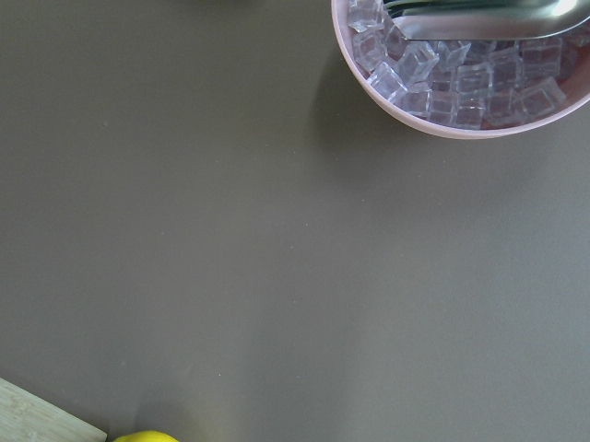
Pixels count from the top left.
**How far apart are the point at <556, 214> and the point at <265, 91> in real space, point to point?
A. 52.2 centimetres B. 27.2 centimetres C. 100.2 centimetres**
B

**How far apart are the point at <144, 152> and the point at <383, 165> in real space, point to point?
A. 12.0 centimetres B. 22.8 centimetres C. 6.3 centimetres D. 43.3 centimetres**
B

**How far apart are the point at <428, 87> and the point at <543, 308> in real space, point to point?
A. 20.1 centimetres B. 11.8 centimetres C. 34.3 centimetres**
A

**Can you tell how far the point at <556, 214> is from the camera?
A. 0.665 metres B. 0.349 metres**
B

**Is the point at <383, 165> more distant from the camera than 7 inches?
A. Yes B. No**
A

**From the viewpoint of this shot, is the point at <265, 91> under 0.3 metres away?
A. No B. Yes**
A

